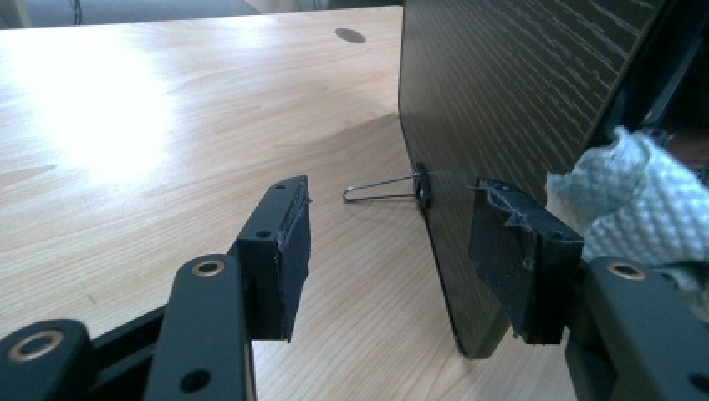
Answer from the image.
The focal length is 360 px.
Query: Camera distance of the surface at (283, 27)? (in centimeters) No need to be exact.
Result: 51 centimeters
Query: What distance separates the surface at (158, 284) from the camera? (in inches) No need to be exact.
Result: 8 inches
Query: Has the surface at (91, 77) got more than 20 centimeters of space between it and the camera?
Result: Yes
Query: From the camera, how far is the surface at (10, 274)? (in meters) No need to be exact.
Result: 0.20 meters
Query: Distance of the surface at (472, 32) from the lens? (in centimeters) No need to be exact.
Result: 20 centimeters
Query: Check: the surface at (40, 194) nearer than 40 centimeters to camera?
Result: Yes
